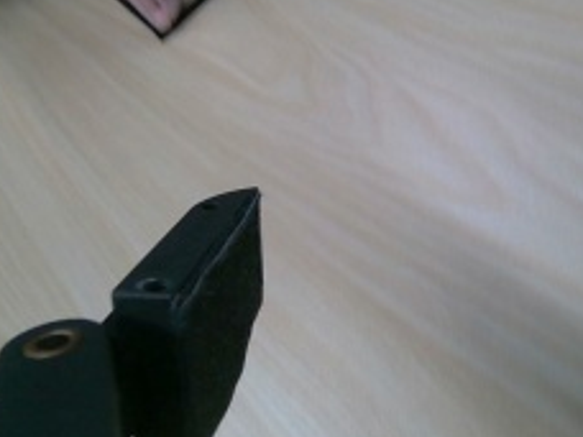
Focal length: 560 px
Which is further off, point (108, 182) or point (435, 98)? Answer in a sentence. That's point (108, 182).
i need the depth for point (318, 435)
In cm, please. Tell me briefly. 17.6 centimetres.
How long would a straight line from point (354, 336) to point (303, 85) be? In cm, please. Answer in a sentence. It comes to 11.8 centimetres.
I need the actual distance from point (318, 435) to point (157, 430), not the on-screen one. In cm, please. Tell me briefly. approx 11.0 centimetres
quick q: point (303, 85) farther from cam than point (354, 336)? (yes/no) yes
